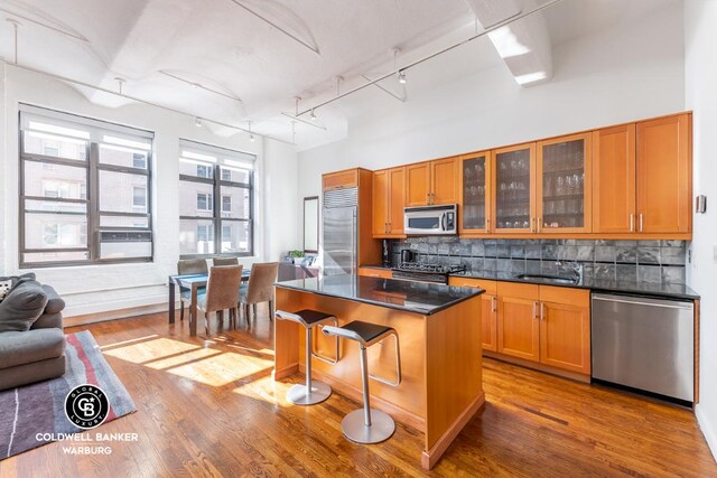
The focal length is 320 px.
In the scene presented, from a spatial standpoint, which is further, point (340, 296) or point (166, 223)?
point (166, 223)

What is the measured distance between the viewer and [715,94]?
1.95 metres

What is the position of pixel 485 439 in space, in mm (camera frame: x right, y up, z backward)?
(825, -1301, -2053)

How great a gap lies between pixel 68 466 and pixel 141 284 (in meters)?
3.75

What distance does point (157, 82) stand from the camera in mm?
4004

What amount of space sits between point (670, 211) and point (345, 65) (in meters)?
3.35

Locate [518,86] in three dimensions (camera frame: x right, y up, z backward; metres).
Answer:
(1.84, 1.76, -3.66)

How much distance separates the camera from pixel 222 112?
4930 mm

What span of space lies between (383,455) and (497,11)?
124 inches

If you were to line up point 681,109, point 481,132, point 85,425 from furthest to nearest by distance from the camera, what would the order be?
point 481,132 > point 681,109 > point 85,425

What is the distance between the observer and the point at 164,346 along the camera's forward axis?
3.70m

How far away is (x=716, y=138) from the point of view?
1929 millimetres

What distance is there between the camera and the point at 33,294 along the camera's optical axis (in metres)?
2.84

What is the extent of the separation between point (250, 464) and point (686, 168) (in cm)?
384

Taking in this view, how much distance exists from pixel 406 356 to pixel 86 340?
13.0 ft

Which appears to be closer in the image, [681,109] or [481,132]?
[681,109]

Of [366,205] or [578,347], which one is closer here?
[578,347]

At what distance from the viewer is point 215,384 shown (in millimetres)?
2787

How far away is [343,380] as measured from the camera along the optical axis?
2652mm

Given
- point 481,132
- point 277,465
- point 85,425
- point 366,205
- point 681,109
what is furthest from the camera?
point 366,205

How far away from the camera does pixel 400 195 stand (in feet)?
14.7

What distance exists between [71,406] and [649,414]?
4.25 metres

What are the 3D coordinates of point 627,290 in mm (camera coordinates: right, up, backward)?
(2154, -412, -2529)
